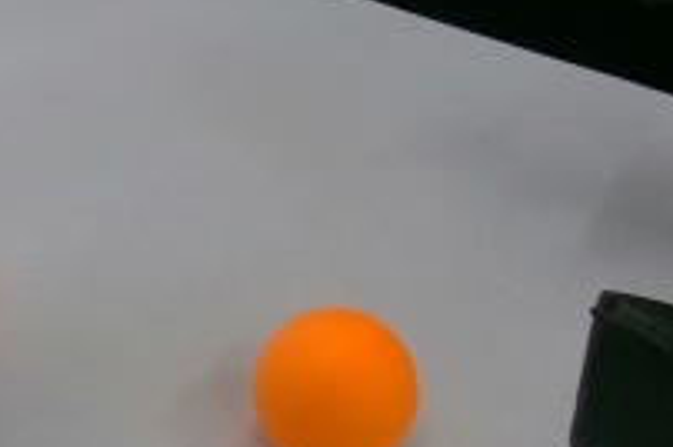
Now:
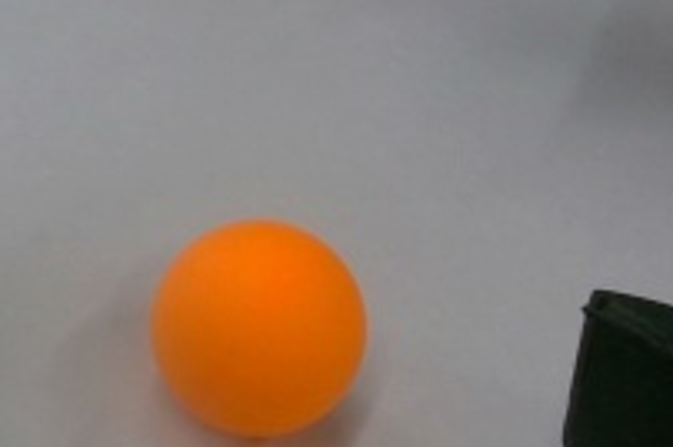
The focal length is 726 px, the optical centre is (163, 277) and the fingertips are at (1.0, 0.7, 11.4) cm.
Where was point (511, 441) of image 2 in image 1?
out of view
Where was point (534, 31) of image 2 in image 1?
[555, 184]
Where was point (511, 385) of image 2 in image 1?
out of view
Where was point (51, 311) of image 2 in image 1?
[166, 374]
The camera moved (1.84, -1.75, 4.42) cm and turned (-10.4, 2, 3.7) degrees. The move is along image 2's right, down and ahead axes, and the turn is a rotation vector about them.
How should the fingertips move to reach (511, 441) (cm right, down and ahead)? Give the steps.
In image 1: out of view, so can't triangulate
Depth by eye ≈ 15.0 cm
Right of the camera = (x − centre x) × depth ÷ focal length = (511 − 163) × 15.0 ÷ 726 = 7.2 cm
Down from the camera = (y − centre y) × depth ÷ focal length = (441 − 277) × 15.0 ÷ 726 = 3.4 cm
Offset = (right, down, depth) − fingertips = (7.2, 3.4, 15.0) − (1.0, 0.7, 11.4) = (6.2, 2.7, 3.6) cm
Would closing now pinch that exact spot? no
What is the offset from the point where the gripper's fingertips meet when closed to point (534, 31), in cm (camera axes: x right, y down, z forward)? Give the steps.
In image 1: (555, 184)
Lens distortion: small
With the camera's turn undone = (555, 184) rotated by (10.4, -2, -3.7) degrees = (528, 23)
Parallax in y = 23 − 31 = -8 px, too small to triangulate
Depth by eye ≈ 28.3 cm
Right of the camera ≈ 14.6 cm
Down from the camera ≈ -9.7 cm
Offset = (right, down, depth) − fingertips = (14.6, -9.7, 28.3) − (1.0, 0.7, 11.4) = (13.6, -10.4, 16.9) cm
Would closing now pinch that exact spot? no
